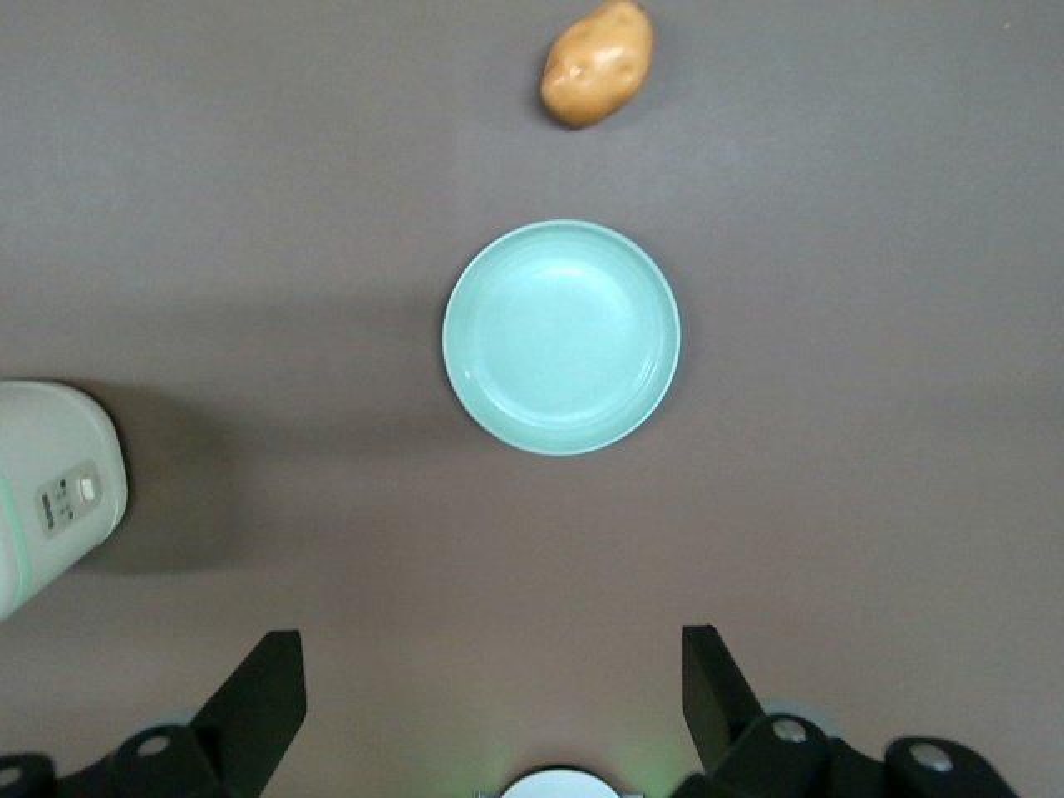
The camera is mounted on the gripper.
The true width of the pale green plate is 0.20 meters.
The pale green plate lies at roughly 0.55 meters from the camera.
